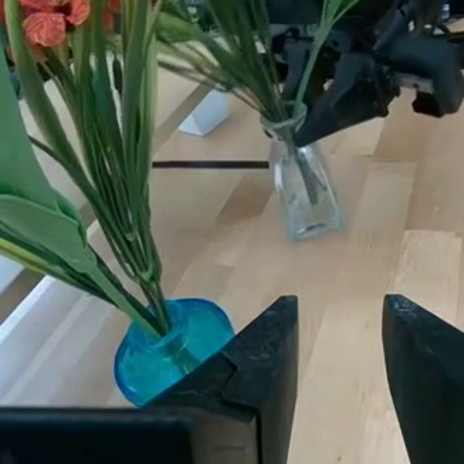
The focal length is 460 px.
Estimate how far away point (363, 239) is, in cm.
40.4
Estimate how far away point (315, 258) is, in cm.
40.0
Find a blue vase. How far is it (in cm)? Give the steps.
Location: (155, 361)
Endpoints: (116, 379), (217, 307)
Apparent size = √((217 − 116)² + (379 − 307)²) = 124 px
Physical size ≈ 7.0 cm
Distance = focal length × physical size ÷ apparent size = 460 × 7.0 ÷ 124 = 26.0 cm
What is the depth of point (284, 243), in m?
0.425
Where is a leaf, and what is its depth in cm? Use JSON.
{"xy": [6, 165], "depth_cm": 11.8}
